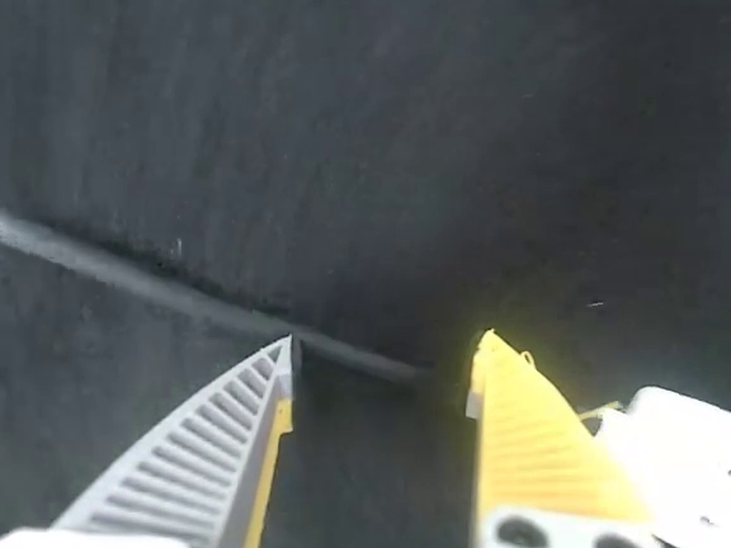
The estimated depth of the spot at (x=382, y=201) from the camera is 12 cm.
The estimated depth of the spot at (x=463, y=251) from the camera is 13 cm.
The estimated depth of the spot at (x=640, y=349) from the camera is 14 cm.
